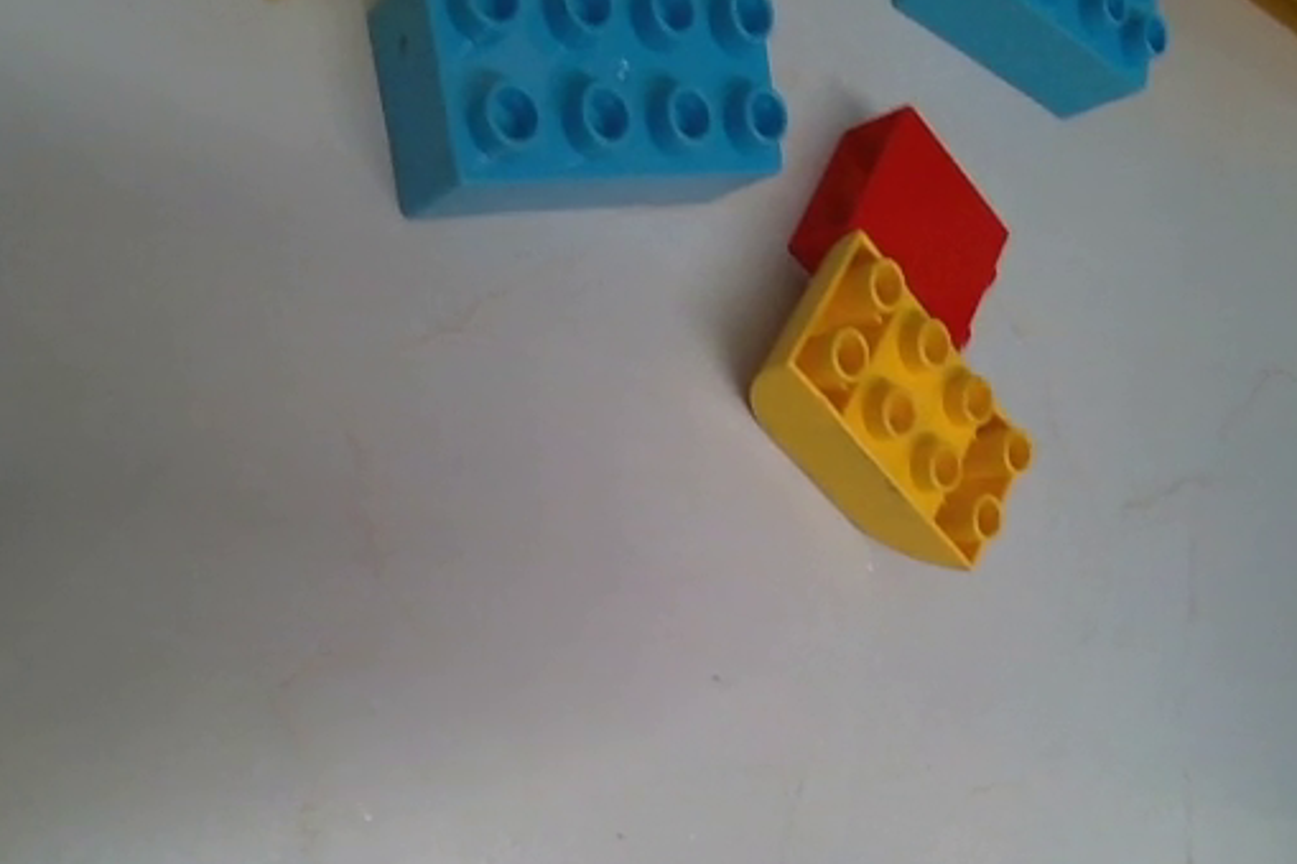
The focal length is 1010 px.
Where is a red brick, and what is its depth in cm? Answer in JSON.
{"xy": [905, 182], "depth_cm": 19.0}
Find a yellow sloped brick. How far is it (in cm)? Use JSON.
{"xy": [888, 403], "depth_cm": 17.9}
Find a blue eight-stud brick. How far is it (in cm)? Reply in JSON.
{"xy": [579, 75], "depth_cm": 14.8}
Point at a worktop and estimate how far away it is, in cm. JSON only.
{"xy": [324, 612], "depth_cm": 15.0}
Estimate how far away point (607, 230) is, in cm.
17.4
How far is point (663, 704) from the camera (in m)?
0.183
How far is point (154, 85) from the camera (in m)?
0.136
